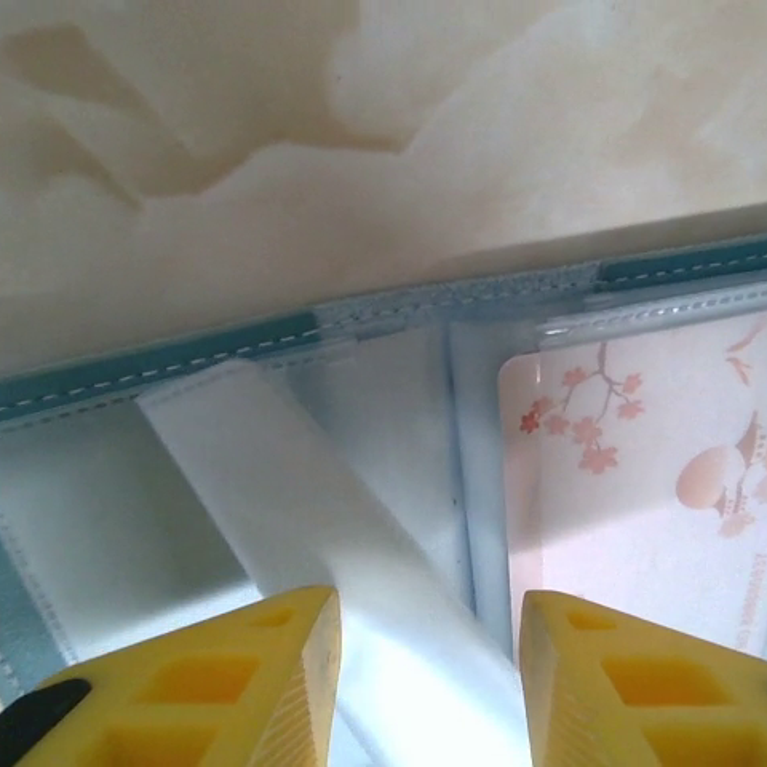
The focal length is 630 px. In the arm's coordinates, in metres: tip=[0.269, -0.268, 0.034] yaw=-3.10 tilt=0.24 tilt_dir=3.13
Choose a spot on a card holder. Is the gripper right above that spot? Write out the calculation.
Card holder: pixel (75, 547)
Going straight down, the gripper lands at: (424, 599)
Error right in the image ≈ -0.054 m
Error up in the image ≈ 0.004 m
Image right, in the arm's axes = (cos(yaw), sin(yaw)) = (cos(-3.10), sin(-3.10)) = (-0.999, -0.042)
Image up, in the arm's axes = (-sin(yaw), cos(yaw)) = (0.042, -0.999)
Move = error right * image right + error up * image up = -0.054 * (-0.999, -0.042) + 0.004 * (0.042, -0.999) = (0.054, -0.002) m
New position = tip + move = (0.269, -0.268) + (0.054, -0.002) = (0.323, -0.270) m
Length of the move = sqrt(0.054^2 + (-0.002)^2) = 0.054 m
Lined up (within 0.02 m)? 0.054 >= 0.02, so no
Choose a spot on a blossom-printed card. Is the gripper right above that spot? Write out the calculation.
Blossom-printed card: pixel (662, 448)
Going straight down, the gripper lands at: (424, 599)
Error right in the image ≈ 0.039 m
Error up in the image ≈ 0.019 m
Image right, in the arm's axes = (cos(yaw), sin(yaw)) = (cos(-3.10), sin(-3.10)) = (-0.999, -0.042)
Image up, in the arm's axes = (-sin(yaw), cos(yaw)) = (0.042, -0.999)
Move = error right * image right + error up * image up = 0.039 * (-0.999, -0.042) + 0.019 * (0.042, -0.999) = (-0.038, -0.021) m
New position = tip + move = (0.269, -0.268) + (-0.038, -0.021) = (0.231, -0.289) m
Length of the move = sqrt((-0.038)^2 + (-0.021)^2) = 0.043 m
Lined up (within 0.02 m)? 0.043 >= 0.02, so no
